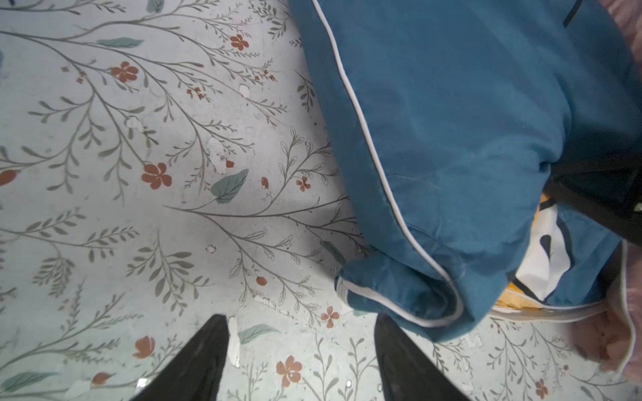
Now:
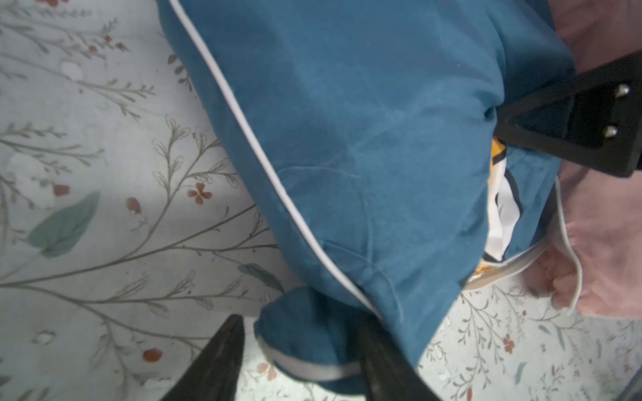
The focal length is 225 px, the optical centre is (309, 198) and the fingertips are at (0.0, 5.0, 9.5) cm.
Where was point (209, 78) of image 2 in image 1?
[353, 115]
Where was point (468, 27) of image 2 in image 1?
[538, 98]
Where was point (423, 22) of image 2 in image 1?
[499, 92]
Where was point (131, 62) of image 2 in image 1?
[276, 88]
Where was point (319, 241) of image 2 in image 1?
[406, 223]
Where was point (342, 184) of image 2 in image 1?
[428, 191]
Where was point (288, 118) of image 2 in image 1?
[399, 146]
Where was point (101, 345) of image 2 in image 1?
[236, 264]
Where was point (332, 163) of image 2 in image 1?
[424, 178]
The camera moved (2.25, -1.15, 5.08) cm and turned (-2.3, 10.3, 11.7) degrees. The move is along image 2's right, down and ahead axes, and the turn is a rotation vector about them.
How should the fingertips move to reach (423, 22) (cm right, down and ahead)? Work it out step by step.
Match in image 1: (499, 92)
Lens distortion: small
Without the rotation = (499, 92) rotated by (2.3, -10.3, -11.7) degrees = (419, 64)
Parallax in y = 64 - 22 = 42 px
Pixels from centre = 64 - 198 = -134 px
Depth = (focal length * move down - pixels from centre * move ahead) / parallax = (225 * (-1.15) - (-134) * 5.08) / 42 = (-258.75 - (-680.72)) / 42 = 421.97 / 42 = 10.0 cm
Right of the camera ~ 5.1 cm
Down from the camera ~ -7.4 cm
Offset = (right, down, depth) - fingertips = (5.1, -7.4, 10.0) - (0.0, 5.0, 9.5) = (5.1, -12.4, 0.5) cm
Would closing now pinch that exact spot? no
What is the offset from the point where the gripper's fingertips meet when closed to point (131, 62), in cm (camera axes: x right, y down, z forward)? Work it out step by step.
Match in image 1: (276, 88)
Lens distortion: small
Without the rotation = (276, 88) rotated by (2.3, -10.3, -11.7) degrees = (207, 84)
Parallax in x = 207 - 131 = 76 px
Pixels from centre = 207 - 309 = -102 px
Depth = (focal length * move right - pixels from centre * move ahead) / parallax = (225 * 2.25 - (-102) * 5.08) / 76 = (506.25 - (-518.16)) / 76 = 1024.41 / 76 = 13.5 cm
Right of the camera ~ -10.7 cm
Down from the camera ~ -7.8 cm
Offset = (right, down, depth) - fingertips = (-10.7, -7.8, 13.5) - (0.0, 5.0, 9.5) = (-10.7, -12.8, 4.0) cm
Would closing now pinch that exact spot? no
